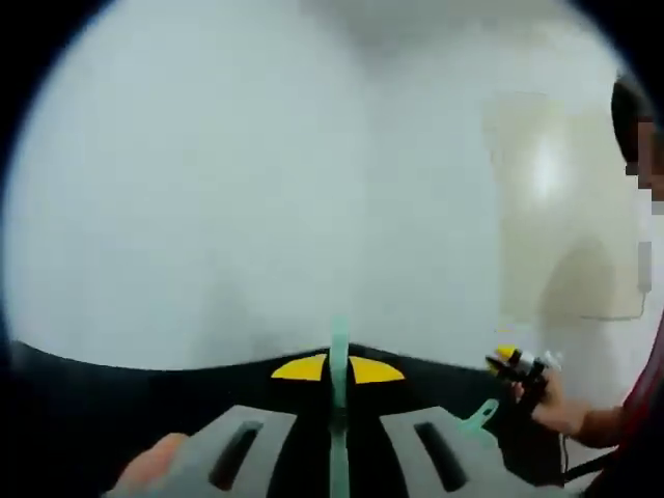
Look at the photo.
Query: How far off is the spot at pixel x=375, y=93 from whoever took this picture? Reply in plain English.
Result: About 0.860 m from the camera.
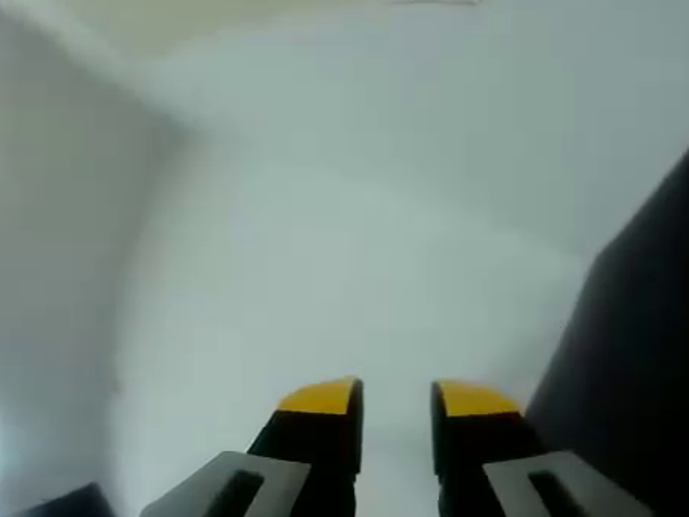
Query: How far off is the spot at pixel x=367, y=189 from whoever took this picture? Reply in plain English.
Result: About 0.760 m from the camera.
